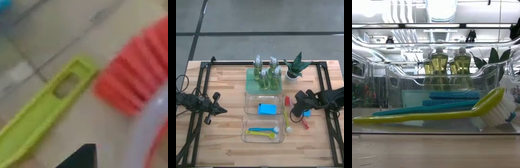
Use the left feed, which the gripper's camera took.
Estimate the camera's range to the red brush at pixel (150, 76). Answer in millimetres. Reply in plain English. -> The camera sees the red brush at pixel (150, 76) at a depth of 188 millimetres.
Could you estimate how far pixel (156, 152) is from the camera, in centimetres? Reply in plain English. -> Pixel (156, 152) is at a depth of 19.2 centimetres.
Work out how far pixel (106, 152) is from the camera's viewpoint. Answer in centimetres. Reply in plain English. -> Pixel (106, 152) sits 19.9 centimetres from the camera.
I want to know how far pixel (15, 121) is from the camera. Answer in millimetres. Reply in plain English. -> Measured from the camera, pixel (15, 121) is 203 millimetres away.
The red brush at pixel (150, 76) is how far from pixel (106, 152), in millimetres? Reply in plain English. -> The distance separating pixel (106, 152) and the red brush at pixel (150, 76) is roughly 53 millimetres.
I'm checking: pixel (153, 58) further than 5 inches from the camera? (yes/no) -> Yes.
